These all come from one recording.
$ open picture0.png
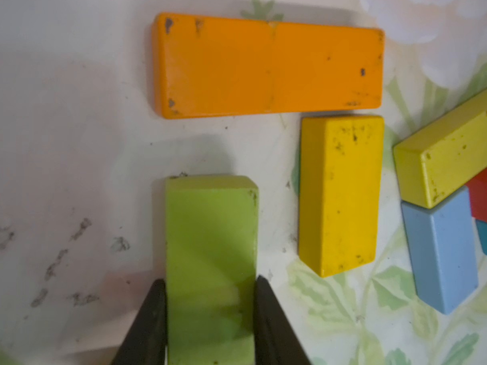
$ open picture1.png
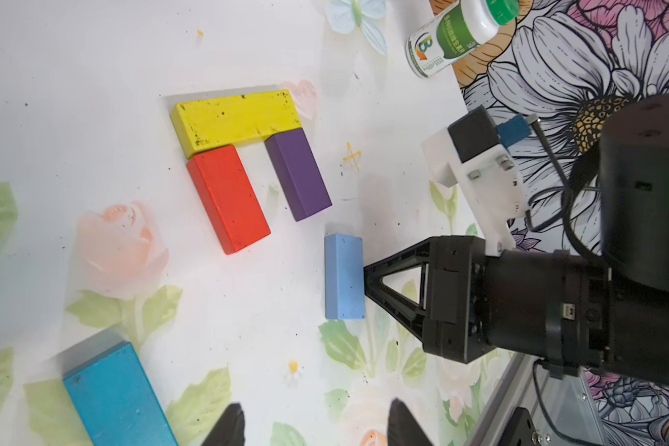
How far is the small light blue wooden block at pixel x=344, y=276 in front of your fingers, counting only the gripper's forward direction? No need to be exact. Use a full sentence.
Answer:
For the fingertips to be even with the small light blue wooden block at pixel x=344, y=276, the arm must advance 16 cm.
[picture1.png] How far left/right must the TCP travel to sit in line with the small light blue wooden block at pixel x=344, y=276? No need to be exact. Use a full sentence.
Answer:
Laterally, the small light blue wooden block at pixel x=344, y=276 lies away from the gripper tips by 2 cm to the right.
